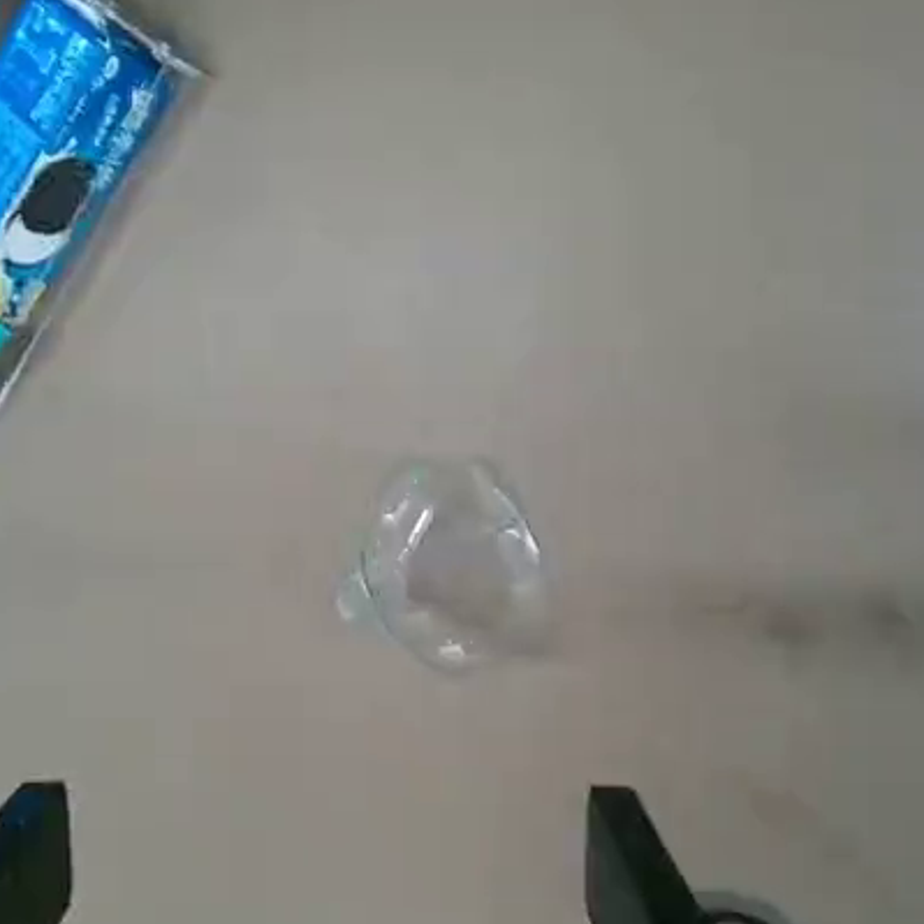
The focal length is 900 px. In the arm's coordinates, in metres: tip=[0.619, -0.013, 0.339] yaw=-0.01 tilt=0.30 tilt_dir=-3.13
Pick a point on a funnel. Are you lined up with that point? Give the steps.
Funnel: at (448, 563)
Spot straight below the gripper: (564, 521)
Error right in the image ≈ -0.064 m
Error up in the image ≈ -0.027 m
Image right, in the arm's axes = (cos(yaw), sin(yaw)) = (cos(-0.01), sin(-0.01)) = (1.000, -0.010)
Image up, in the arm's axes = (-sin(yaw), cos(yaw)) = (0.010, 1.000)
Move = error right × image right + error up × image up = -0.064 × (1.000, -0.010) + (-0.027) × (0.010, 1.000) = (-0.064, -0.026) m
New position = tip + move = (0.619, -0.013) + (-0.064, -0.026) = (0.555, -0.039) m
Distance to move = √((-0.064)² + (-0.026)²) = 0.069 m
Lined up (within 0.02 m)? 0.069 ≥ 0.02, so no
